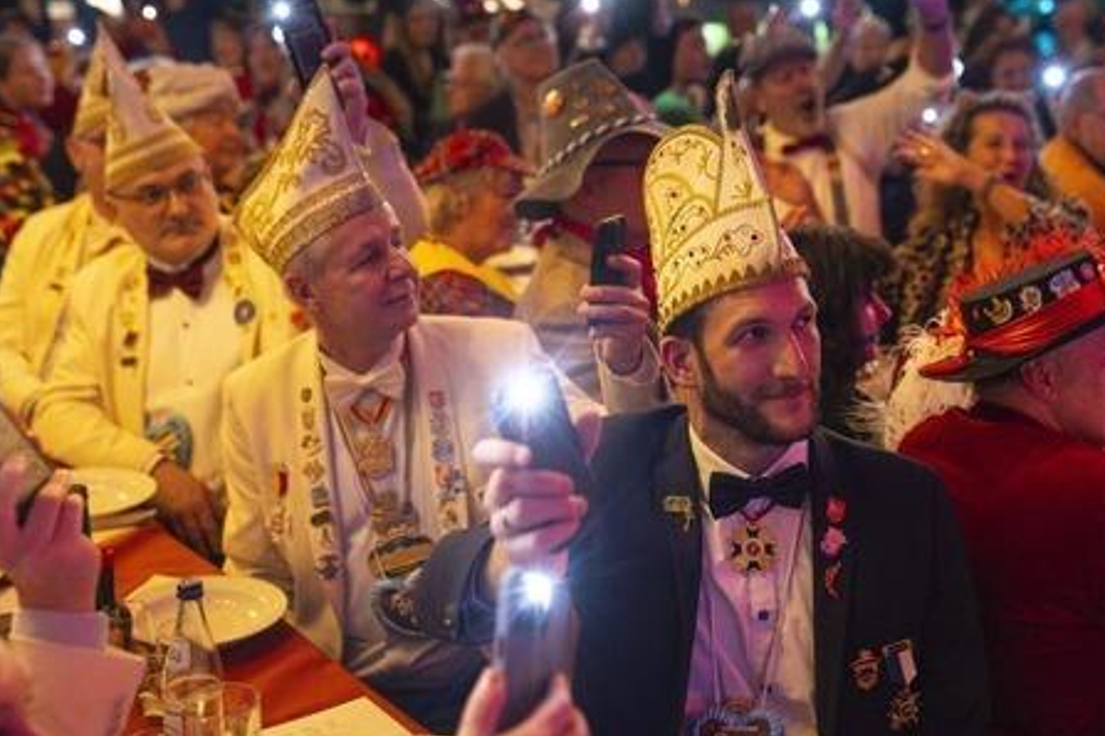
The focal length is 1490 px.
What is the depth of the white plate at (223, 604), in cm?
290.2
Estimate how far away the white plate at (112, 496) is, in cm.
355.3
